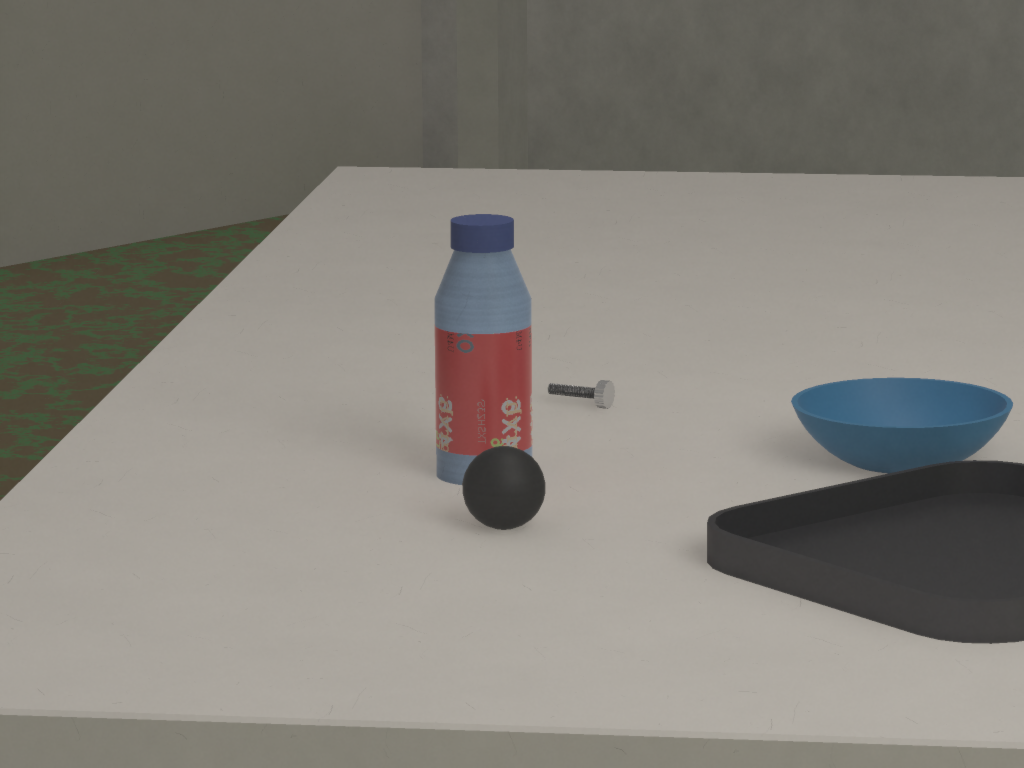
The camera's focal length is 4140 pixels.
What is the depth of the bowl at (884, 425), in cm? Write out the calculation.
Physical size ≈ 9.4 cm
Edges: (803, 425), (1001, 425)
Size in pixels = 1001 − 803 = 198 px
Distance = focal length × physical size / size in pixels = 4140 × 9.4 / 198 = 196.5 cm
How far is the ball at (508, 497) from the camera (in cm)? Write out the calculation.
Physical size ≈ 3.7 cm
Edges: (485, 450), (522, 524)
Size in pixels = √((522 − 485)² + (524 − 450)²) = 83 px
Distance = focal length × physical size / size in pixels = 4140 × 3.7 / 83 = 184.6 cm
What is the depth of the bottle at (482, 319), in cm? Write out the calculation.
Physical size ≈ 11.1 cm
Edges: (481, 214), (484, 450)
Size in pixels = √((484 − 481)² + (450 − 214)²) = 236 px
Distance = focal length × physical size / size in pixels = 4140 × 11.1 / 236 = 194.7 cm
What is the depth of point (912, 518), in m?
1.886
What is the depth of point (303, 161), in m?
6.039
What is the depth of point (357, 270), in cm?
247.2
